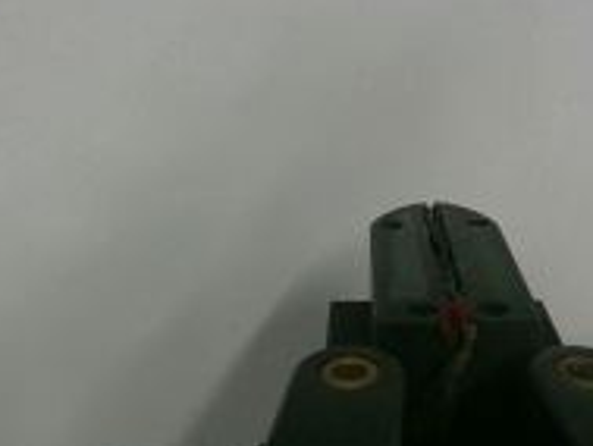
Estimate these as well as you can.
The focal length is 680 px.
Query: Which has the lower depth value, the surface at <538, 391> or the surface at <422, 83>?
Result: surface at <538, 391>
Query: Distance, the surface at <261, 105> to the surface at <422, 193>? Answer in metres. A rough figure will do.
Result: 0.04
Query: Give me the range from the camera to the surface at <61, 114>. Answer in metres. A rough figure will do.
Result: 0.15
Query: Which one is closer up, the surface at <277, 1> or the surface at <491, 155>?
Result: surface at <491, 155>
